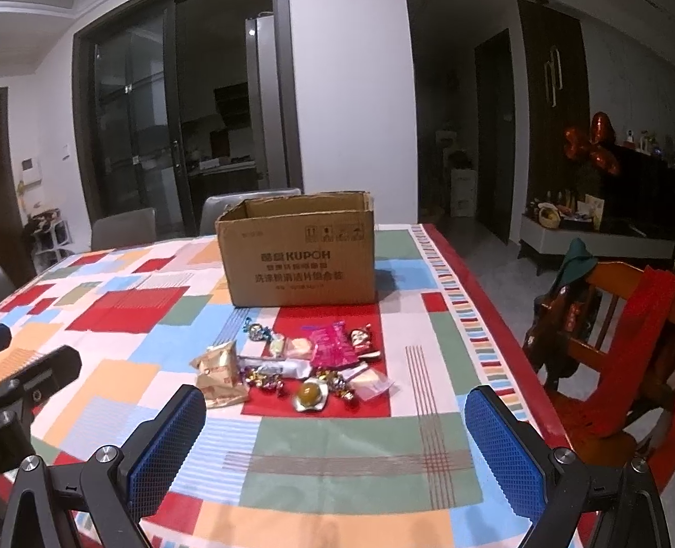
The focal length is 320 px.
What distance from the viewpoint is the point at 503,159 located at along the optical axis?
266.4cm

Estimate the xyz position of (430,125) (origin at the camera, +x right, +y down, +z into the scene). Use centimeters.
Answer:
(115.1, -186.2, 354.1)

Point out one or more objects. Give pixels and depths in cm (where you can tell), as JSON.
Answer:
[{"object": "red scarf", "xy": [640, 344]}, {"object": "yellow jelly cup", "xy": [309, 395], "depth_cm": 30.9}, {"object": "table", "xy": [383, 452], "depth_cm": 25.0}, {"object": "open cardboard box", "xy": [300, 252], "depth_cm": 45.3}, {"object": "pink packet", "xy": [331, 347], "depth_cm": 36.3}]

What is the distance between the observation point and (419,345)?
389 mm

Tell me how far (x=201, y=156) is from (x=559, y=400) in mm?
4354

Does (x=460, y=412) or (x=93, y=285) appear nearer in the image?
(x=460, y=412)

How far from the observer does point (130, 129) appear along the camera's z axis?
156.3cm

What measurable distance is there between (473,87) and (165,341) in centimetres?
393.3

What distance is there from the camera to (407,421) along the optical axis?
0.921 feet

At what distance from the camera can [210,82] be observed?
3.13 meters

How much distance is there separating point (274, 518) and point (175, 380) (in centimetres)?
22.8

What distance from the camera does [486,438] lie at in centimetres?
8.5

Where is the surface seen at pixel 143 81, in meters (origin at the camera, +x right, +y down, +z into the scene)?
(-1.193, -1.220, 1.428)

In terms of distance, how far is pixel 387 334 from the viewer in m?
0.42

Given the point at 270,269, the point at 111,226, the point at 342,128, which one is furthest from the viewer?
the point at 342,128

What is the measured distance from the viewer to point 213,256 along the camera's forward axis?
74.7cm

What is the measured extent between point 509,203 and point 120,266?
297.8 cm

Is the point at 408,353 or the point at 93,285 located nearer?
the point at 408,353
